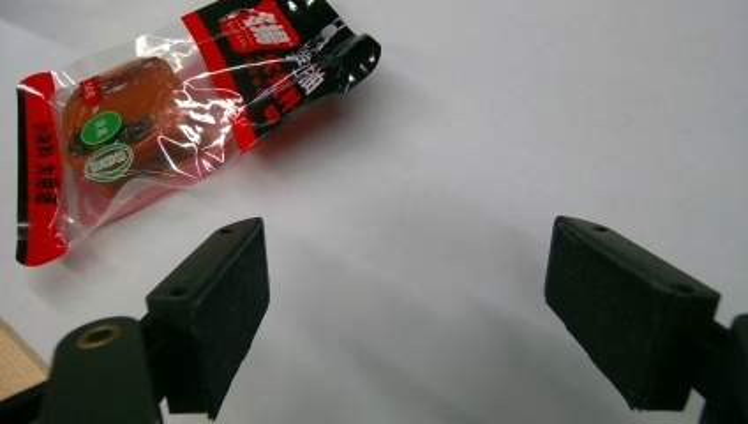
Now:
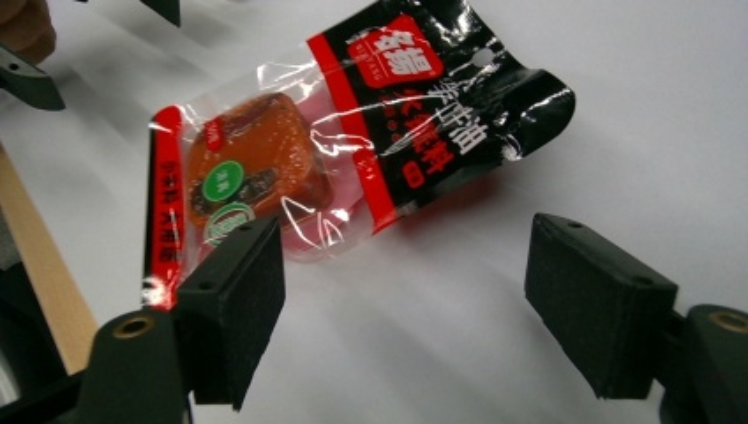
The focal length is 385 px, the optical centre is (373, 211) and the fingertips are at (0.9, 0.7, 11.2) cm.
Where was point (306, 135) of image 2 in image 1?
[179, 89]
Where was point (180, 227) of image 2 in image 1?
[58, 175]
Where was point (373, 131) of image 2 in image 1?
[240, 86]
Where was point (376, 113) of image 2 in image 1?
[243, 72]
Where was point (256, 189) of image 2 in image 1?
[134, 132]
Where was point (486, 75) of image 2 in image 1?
[329, 42]
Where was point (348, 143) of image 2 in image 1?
[217, 94]
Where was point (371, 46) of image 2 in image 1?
[240, 23]
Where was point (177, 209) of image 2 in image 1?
[54, 161]
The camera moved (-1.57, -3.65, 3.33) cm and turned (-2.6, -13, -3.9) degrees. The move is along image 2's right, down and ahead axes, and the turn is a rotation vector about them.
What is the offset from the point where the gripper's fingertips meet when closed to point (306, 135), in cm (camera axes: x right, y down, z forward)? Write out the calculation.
Same point in image 1: (179, 89)
Lens distortion: small
Corrected for the turn = (179, 89) rotated by (2.6, 13, 3.9) degrees = (285, 71)
Shift in y = 71 - 135 = -64 px
Pixels from centre = 71 - 211 = -140 px
Depth = (focal length × move down - pixels from centre × move ahead) / shift = (385 × (-3.65) - (-140) × 3.33) / (-64) = (-1405.25 - (-466.2)) / (-64) = -939.05 / (-64) = 14.7 cm
Right of the camera = (x - centre x) × depth / focal length = (306 - 373) × 14.7 / 385 = -2.6 cm
Down from the camera = (y - centre y) × depth / focal length = (135 - 211) × 14.7 / 385 = -2.9 cm
From the fingertips = (right, down, depth) - fingertips = (-2.6, -2.9, 14.7) - (0.9, 0.7, 11.2) = (-3.5, -3.6, 3.5) cm
Between the fingers? no
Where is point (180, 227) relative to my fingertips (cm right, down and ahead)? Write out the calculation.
Same point in image 1: (58, 175)
Lens distortion: small
Corrected for the turn = (58, 175) rotated by (2.6, 13, 3.9) degrees = (185, 148)
Shift in y = 148 - 227 = -79 px
Pixels from centre = 148 - 211 = -63 px
Depth = (focal length × move down - pixels from centre × move ahead) / shift = (385 × (-3.65) - (-63) × 3.33) / (-79) = (-1405.25 - (-209.79)) / (-79) = -1195.46 / (-79) = 15.1 cm
Right of the camera = (x - centre x) × depth / focal length = (180 - 373) × 15.1 / 385 = -7.6 cm
Down from the camera = (y - centre y) × depth / focal length = (227 - 211) × 15.1 / 385 = 0.6 cm
From the fingertips = (right, down, depth) - fingertips = (-7.6, 0.6, 15.1) - (0.9, 0.7, 11.2) = (-8.5, -0.1, 3.9) cm
Between the fingers? no
